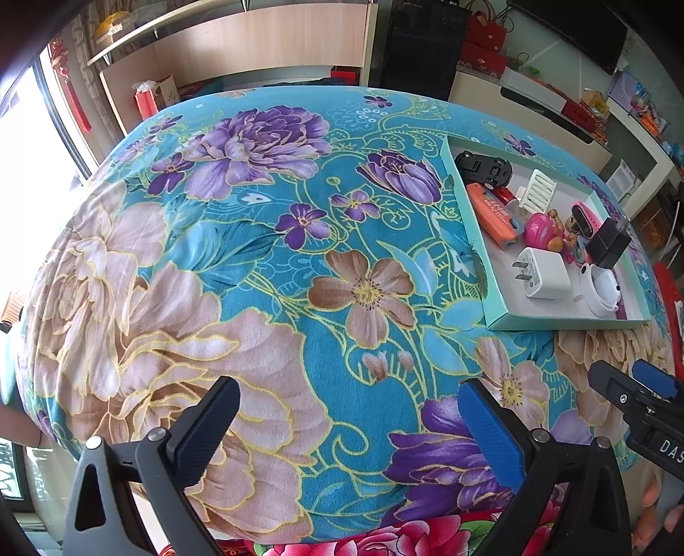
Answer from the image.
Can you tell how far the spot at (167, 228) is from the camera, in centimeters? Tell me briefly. The camera sees the spot at (167, 228) at a depth of 20.2cm.
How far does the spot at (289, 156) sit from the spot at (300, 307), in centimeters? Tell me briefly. A string stretched from the spot at (300, 307) to the spot at (289, 156) would measure 18.3cm.
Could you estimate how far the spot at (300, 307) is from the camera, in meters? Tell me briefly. The z-distance from the camera to the spot at (300, 307) is 0.177m.
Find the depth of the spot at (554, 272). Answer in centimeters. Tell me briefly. The spot at (554, 272) sits 17.5cm from the camera.
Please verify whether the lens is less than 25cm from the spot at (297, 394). yes
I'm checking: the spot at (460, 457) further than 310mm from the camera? no
